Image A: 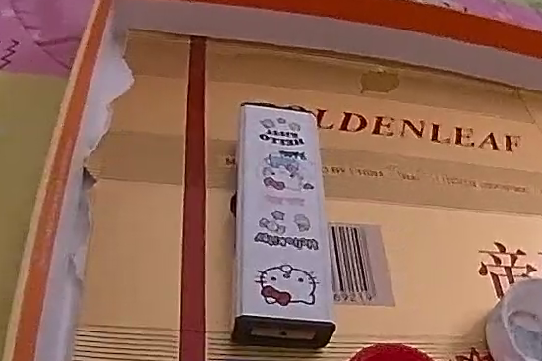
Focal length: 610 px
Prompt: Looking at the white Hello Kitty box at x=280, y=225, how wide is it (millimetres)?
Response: 25 mm

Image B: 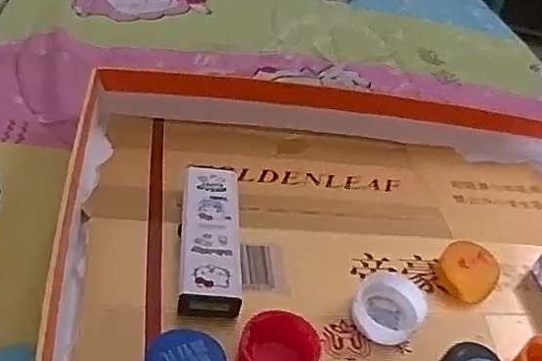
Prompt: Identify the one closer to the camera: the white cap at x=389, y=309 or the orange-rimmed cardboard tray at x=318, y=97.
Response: the white cap

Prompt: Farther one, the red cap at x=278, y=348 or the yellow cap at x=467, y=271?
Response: the yellow cap

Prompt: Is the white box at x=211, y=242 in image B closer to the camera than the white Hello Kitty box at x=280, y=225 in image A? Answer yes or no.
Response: no

